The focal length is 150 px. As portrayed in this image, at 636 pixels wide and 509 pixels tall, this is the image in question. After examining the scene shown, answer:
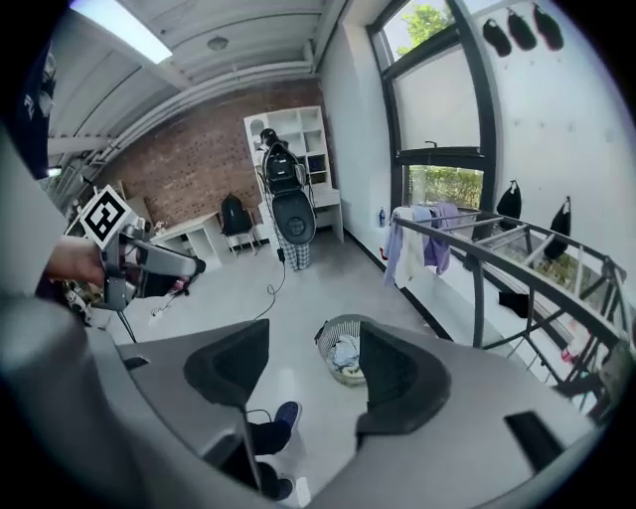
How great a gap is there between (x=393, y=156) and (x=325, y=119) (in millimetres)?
1410

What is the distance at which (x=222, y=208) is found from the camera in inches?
77.48

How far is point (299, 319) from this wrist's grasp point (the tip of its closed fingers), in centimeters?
114.8

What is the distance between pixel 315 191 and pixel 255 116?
4.261 feet

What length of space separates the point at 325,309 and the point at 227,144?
258.9cm

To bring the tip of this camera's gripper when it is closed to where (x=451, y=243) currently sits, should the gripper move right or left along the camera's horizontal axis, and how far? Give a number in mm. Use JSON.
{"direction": "right", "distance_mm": 304}

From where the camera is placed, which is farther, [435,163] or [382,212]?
[382,212]

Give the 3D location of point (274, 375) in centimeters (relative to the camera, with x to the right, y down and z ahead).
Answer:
(-24.7, 78.0, 76.6)

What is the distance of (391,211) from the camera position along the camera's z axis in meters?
1.497

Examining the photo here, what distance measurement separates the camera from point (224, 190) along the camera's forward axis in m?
2.098

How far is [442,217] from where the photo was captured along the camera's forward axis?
515 mm

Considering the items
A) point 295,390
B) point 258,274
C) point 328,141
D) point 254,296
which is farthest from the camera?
point 328,141

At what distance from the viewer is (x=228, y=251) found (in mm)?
2384

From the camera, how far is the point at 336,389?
66.1cm

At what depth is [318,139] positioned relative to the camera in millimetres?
1825

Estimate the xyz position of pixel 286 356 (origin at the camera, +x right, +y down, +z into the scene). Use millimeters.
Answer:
(-185, 709, 878)

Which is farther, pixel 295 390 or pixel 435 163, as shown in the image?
pixel 435 163

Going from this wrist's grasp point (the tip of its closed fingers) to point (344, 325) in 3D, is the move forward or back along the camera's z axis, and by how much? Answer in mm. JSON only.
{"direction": "forward", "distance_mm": 700}

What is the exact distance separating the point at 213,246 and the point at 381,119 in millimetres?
2557

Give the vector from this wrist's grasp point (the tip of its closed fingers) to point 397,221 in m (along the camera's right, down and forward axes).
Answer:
(0.284, -0.151, 0.348)

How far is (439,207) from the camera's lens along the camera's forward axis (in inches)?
20.75

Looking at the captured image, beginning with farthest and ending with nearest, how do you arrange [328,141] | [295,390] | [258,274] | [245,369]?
[328,141]
[258,274]
[295,390]
[245,369]

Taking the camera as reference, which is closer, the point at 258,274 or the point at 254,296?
the point at 254,296

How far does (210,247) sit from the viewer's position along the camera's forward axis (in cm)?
214.3

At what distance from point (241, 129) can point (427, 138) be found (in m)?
2.342

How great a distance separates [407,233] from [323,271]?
1181mm

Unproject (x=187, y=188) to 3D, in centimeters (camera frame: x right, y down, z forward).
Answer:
(-210.1, -103.4, 194.0)
